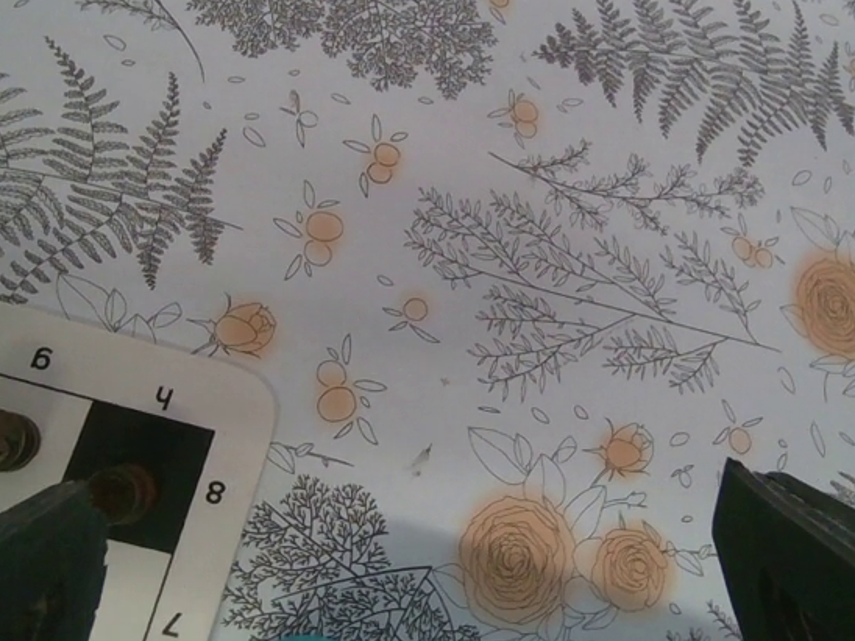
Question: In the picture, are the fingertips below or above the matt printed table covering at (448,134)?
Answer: below

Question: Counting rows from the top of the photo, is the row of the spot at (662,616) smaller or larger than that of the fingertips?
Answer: larger

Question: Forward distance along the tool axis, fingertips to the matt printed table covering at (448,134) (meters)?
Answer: 0.18 meters

